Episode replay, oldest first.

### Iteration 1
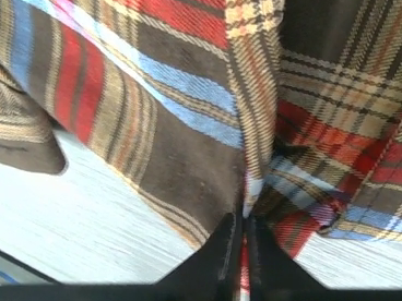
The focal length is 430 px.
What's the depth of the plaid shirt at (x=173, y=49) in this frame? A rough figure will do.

Looks like 114 mm.

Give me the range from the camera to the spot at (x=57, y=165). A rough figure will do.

That's 231 mm.

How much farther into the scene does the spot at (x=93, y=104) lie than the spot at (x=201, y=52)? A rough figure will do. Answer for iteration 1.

54 mm more distance.


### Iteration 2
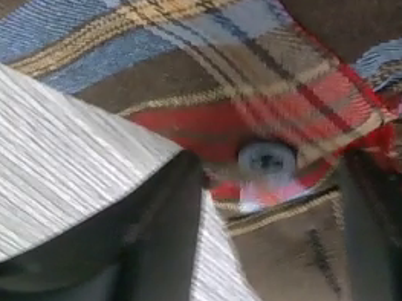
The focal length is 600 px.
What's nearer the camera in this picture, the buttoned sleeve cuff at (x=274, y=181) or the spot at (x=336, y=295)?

The closer one is the buttoned sleeve cuff at (x=274, y=181).

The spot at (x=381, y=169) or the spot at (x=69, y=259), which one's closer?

It's the spot at (x=69, y=259).

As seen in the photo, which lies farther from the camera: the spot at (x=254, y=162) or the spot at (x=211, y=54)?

The spot at (x=254, y=162) is further away.

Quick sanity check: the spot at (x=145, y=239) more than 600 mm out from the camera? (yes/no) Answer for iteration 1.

no

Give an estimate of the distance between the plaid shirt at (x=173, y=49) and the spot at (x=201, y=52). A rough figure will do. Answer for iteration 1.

approx 9 mm


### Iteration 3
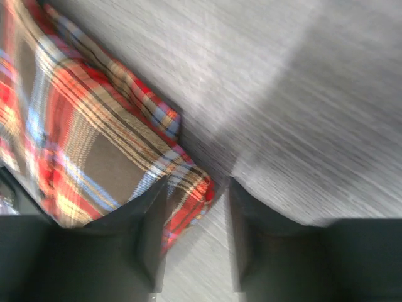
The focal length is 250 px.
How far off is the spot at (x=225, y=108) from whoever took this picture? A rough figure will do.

160 mm, roughly.

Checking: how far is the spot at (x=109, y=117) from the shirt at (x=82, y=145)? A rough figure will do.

About 33 mm apart.

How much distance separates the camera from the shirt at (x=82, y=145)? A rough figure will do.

The shirt at (x=82, y=145) sits about 176 mm away.

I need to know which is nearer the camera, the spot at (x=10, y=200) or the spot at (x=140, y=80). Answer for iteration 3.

The nearer one is the spot at (x=140, y=80).

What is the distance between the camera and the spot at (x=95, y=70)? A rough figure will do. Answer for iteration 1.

Approximately 154 mm.

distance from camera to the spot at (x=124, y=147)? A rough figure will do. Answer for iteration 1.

The depth is 166 mm.

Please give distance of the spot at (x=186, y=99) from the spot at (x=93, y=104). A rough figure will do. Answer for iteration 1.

That's roughly 53 mm.

